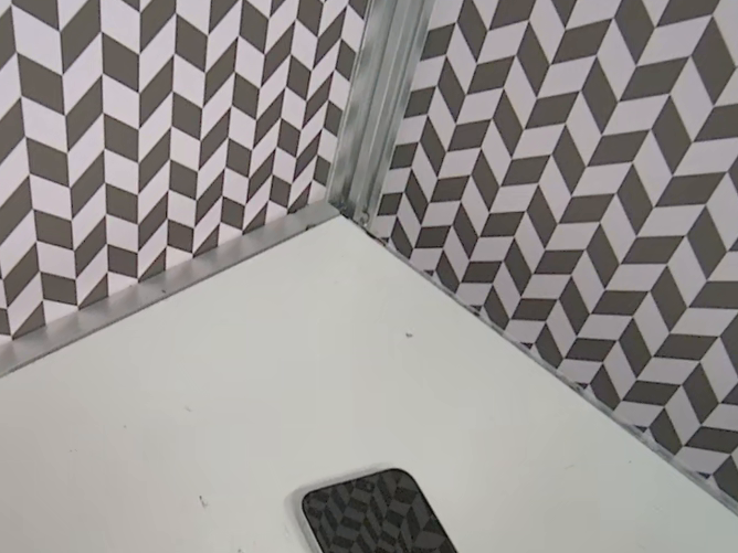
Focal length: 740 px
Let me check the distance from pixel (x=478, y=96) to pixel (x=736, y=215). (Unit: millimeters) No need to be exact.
176
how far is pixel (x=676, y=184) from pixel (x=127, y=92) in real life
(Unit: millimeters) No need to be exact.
325
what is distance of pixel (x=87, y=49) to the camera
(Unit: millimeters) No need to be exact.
398
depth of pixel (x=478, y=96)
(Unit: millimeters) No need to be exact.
580
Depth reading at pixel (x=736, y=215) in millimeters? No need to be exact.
499
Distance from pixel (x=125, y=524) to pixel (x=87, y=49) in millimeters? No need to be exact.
234
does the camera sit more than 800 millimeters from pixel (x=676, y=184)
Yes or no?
No
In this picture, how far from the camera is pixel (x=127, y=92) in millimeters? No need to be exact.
433
